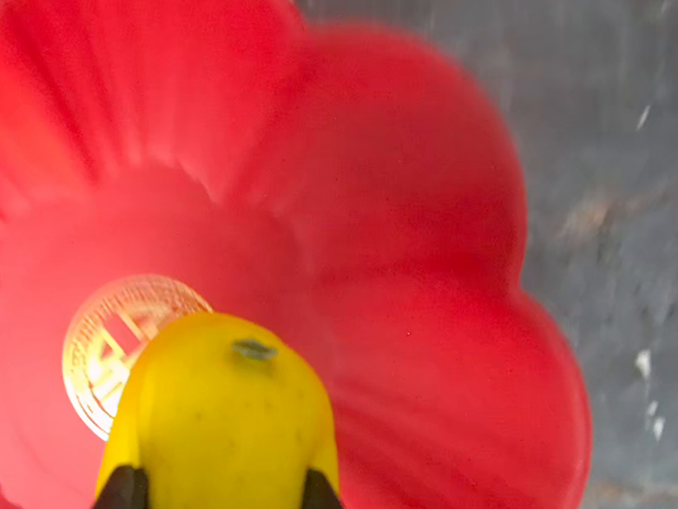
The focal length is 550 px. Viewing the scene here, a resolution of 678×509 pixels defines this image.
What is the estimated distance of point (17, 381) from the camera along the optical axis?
0.607 feet

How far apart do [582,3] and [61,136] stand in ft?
0.62

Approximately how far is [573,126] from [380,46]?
100 millimetres

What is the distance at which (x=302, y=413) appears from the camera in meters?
0.09

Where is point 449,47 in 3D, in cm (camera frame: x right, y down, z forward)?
(3.8, -7.0, 20.2)

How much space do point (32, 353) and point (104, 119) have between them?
8.2 cm

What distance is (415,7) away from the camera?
0.645 feet

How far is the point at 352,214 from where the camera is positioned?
183 millimetres

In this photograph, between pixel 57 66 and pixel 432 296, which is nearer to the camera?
pixel 57 66

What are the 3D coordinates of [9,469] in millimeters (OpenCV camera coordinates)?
(-118, 72, 190)

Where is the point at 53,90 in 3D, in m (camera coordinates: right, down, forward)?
(-0.087, -0.047, 0.152)

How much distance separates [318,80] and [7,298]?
12.8 cm

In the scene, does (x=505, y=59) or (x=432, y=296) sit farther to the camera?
(x=505, y=59)

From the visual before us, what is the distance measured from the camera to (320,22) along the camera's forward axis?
190mm

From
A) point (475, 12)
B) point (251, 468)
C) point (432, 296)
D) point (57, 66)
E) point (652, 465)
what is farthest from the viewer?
point (652, 465)

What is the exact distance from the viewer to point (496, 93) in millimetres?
209

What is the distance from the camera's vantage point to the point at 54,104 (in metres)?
0.15

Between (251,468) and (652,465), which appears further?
(652,465)

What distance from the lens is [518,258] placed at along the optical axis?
16.5cm

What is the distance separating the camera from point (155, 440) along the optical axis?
0.277 feet

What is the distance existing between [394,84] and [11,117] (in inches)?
4.59

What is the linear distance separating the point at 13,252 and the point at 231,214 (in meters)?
0.08

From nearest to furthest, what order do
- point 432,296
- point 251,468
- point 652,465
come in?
1. point 251,468
2. point 432,296
3. point 652,465
